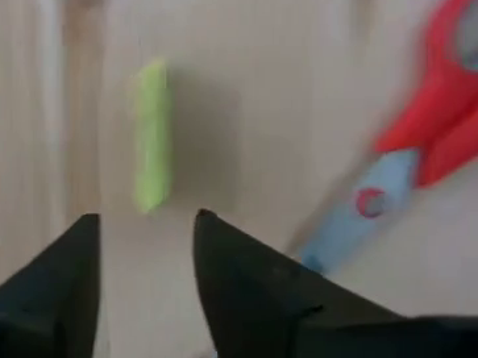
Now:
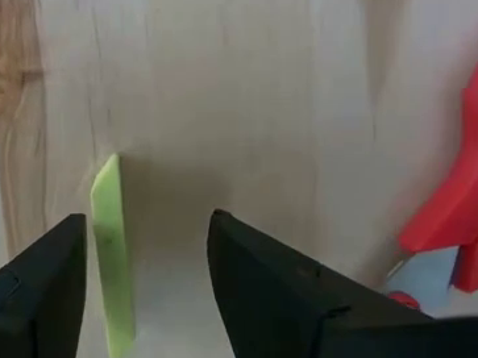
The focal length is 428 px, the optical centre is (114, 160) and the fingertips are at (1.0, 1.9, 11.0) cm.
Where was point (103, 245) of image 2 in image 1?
[144, 129]
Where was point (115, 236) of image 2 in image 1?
[153, 122]
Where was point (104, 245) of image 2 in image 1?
[145, 129]
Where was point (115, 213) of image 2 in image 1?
[155, 104]
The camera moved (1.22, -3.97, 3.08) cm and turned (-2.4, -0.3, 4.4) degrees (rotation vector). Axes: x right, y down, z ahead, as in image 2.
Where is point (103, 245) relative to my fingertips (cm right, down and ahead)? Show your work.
Same point in image 1: (144, 129)
Lens distortion: small
With the camera's turn undone = (144, 129) rotated by (2.4, 0.3, -4.4) degrees = (143, 109)
Parallax in y = 109 - 245 = -136 px
Pixels from centre = 109 - 160 = -51 px
Depth = (focal length · move down - pixels from centre · move ahead) / parallax = (428 · (-3.97) - (-51) · 3.08) / (-136) = (-1699.16 - (-157.08)) / (-136) = -1542.08 / (-136) = 11.3 cm
Right of the camera = (x - centre x) · depth / focal length = (103 - 114) · 11.3 / 428 = -0.3 cm
Down from the camera = (y - centre y) · depth / focal length = (245 - 160) · 11.3 / 428 = 2.2 cm
Offset = (right, down, depth) - fingertips = (-0.3, 2.2, 11.3) - (1.0, 1.9, 11.0) = (-1.3, 0.3, 0.3) cm
Between the fingers? yes
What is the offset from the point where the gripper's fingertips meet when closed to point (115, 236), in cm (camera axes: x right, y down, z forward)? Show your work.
Same point in image 1: (153, 122)
Lens distortion: small
With the camera's turn undone = (153, 122) rotated by (2.4, 0.3, -4.4) degrees = (152, 101)
Parallax in y = 101 - 236 = -135 px
Pixels from centre = 101 - 160 = -59 px
Depth = (focal length · move down - pixels from centre · move ahead) / parallax = (428 · (-3.97) - (-59) · 3.08) / (-135) = (-1699.16 - (-181.72)) / (-135) = -1517.44 / (-135) = 11.2 cm
Right of the camera = (x - centre x) · depth / focal length = (115 - 114) · 11.2 / 428 = 0.0 cm
Down from the camera = (y - centre y) · depth / focal length = (236 - 160) · 11.2 / 428 = 2.0 cm
Offset = (right, down, depth) - fingertips = (0.0, 2.0, 11.2) - (1.0, 1.9, 11.0) = (-1.0, 0.1, 0.2) cm
Between the fingers? yes
